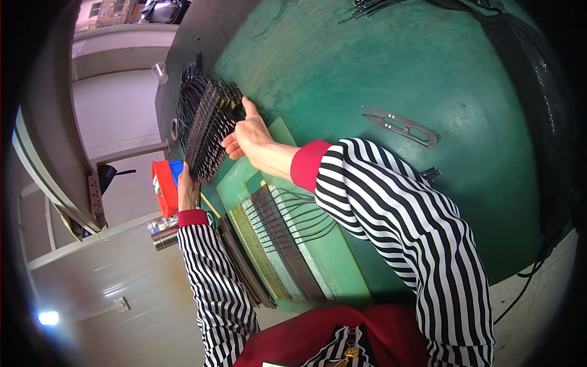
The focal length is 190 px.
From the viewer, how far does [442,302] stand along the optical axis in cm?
10.4

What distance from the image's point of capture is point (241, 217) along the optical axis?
43.0 cm

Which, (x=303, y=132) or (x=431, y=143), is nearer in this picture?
(x=431, y=143)

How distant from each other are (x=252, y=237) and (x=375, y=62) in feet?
1.374

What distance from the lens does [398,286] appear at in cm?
23.6

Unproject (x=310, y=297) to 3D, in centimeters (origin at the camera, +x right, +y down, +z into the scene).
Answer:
(2.8, 24.1, 35.0)

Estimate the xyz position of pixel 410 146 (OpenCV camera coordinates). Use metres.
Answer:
(0.136, -0.047, 0.194)

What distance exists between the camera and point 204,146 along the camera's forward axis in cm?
38.9

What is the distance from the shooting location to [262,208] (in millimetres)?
378

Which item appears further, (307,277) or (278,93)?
(307,277)

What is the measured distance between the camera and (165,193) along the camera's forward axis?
20.50 inches

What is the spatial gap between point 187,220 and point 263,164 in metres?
0.267

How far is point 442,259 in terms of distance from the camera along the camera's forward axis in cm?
11.8

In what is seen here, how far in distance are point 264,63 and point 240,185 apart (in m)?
0.264

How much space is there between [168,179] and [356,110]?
2.053 feet

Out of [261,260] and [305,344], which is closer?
[305,344]

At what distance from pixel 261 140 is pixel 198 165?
0.269 meters

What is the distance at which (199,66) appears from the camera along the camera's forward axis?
1.396 feet

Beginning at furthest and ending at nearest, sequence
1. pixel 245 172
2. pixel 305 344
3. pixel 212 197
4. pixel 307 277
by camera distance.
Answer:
pixel 212 197 > pixel 245 172 > pixel 307 277 > pixel 305 344

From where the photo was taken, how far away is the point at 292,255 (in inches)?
13.95

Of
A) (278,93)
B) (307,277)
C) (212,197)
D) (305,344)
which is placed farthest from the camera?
(212,197)

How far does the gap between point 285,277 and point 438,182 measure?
35.9 cm

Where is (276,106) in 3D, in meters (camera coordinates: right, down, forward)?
(-0.036, -0.134, 0.301)
